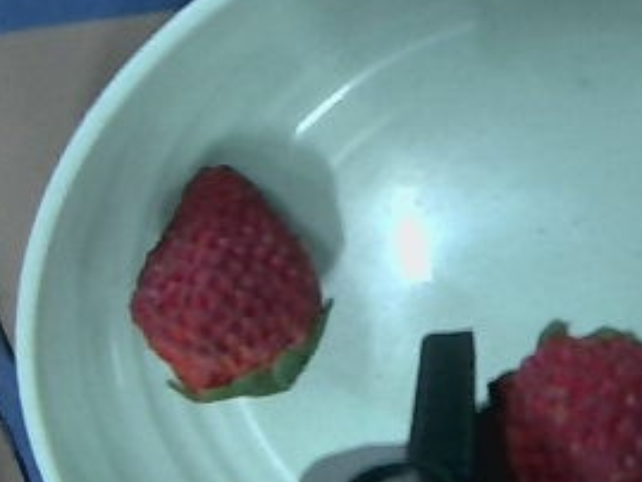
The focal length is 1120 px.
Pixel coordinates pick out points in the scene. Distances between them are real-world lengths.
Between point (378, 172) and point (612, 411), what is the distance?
7.1 centimetres

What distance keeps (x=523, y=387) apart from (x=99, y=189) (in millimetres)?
79

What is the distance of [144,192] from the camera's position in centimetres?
19.1

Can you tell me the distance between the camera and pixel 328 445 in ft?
0.752

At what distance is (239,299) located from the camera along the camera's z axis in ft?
0.606

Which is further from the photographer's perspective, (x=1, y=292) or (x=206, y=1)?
(x=1, y=292)

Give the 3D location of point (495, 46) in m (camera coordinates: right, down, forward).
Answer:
(0.028, -0.031, 0.177)

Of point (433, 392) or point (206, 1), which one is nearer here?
point (433, 392)

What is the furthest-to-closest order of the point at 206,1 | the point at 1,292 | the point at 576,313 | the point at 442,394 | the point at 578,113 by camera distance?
the point at 1,292, the point at 576,313, the point at 578,113, the point at 206,1, the point at 442,394

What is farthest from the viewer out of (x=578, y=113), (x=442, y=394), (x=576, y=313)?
(x=576, y=313)

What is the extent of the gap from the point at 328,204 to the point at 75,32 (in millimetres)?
52

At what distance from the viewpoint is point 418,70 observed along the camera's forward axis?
18.1 cm

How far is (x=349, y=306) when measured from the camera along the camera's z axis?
21.1 cm

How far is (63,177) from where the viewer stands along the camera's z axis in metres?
0.181

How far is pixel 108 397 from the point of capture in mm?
215

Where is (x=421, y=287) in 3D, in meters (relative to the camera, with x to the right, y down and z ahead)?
(0.018, 0.009, 0.207)

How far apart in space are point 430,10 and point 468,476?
7.9 centimetres

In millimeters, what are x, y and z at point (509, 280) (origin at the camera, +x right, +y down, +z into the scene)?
(34, 7, 205)

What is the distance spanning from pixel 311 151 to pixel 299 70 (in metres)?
0.018

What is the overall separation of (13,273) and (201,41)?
0.257 feet

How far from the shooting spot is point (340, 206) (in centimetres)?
19.9

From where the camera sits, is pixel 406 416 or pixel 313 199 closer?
pixel 313 199

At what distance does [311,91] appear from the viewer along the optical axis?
0.183 metres
